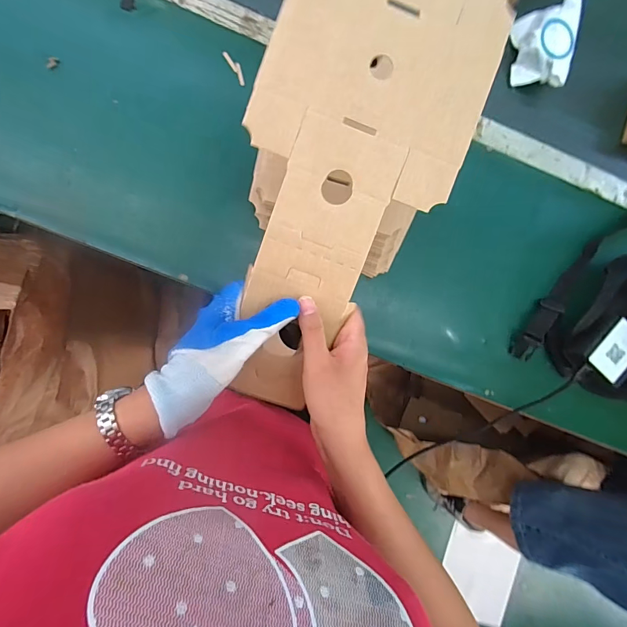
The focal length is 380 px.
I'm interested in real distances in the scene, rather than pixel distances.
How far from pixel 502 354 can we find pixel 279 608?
50.2cm

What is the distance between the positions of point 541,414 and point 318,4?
0.61 metres

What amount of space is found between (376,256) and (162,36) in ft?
1.39

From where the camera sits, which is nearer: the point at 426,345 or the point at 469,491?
the point at 426,345

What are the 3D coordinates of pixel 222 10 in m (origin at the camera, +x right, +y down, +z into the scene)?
(-0.128, -0.424, 0.517)

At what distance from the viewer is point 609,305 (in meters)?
0.57

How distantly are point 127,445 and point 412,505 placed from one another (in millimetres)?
1338

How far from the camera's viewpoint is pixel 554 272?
23.61 inches

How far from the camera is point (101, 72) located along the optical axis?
0.50 metres

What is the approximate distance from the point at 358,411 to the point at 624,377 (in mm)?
464

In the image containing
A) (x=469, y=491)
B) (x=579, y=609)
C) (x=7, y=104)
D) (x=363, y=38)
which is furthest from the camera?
(x=579, y=609)

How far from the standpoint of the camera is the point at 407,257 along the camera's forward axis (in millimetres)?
565

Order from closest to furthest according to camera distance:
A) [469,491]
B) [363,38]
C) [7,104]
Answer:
[363,38], [7,104], [469,491]

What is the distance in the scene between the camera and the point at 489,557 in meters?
1.43

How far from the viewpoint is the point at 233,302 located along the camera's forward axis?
1.118 ft

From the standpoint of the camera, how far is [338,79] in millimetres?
319

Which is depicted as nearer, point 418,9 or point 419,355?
point 418,9

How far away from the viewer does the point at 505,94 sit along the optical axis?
0.60 m

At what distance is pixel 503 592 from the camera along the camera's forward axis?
1432mm

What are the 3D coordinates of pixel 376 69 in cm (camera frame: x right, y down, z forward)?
(5.4, -20.9, 32.4)

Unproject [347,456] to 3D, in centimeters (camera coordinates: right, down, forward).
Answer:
(2.7, 11.7, 31.8)

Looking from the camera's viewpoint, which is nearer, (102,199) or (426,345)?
(102,199)

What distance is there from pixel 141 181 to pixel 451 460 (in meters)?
1.09
